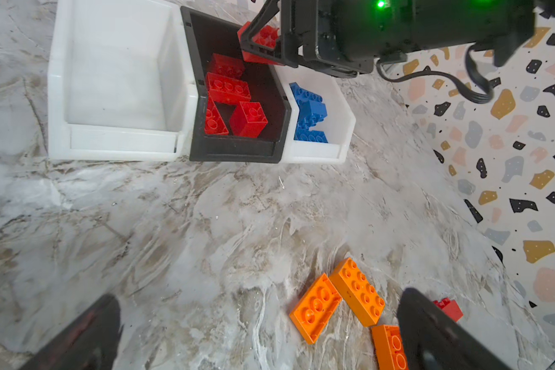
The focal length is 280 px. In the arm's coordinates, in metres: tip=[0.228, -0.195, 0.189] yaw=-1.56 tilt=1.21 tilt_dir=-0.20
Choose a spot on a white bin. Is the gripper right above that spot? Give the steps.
White bin: at (121, 84)
Spot straight below the gripper: (140, 365)
Offset right in the image ≈ -0.086 m
Offset up in the image ≈ 0.255 m
Image right, in the arm's axes = (cos(yaw), sin(yaw)) = (cos(-1.56), sin(-1.56)) = (0.011, -1.000)
Image up, in the arm's axes = (-sin(yaw), cos(yaw)) = (1.000, 0.011)
Move = offset right × image right + offset up × image up = -0.086 × (0.011, -1.000) + 0.255 × (1.000, 0.011) = (0.254, 0.089) m
Goal = tip + move = (0.228, -0.195) + (0.254, 0.089) = (0.482, -0.106) m
Length of the move = √(0.254² + 0.089²) = 0.269 m
Lined up (within 0.02 m)? 0.269 ≥ 0.02, so no
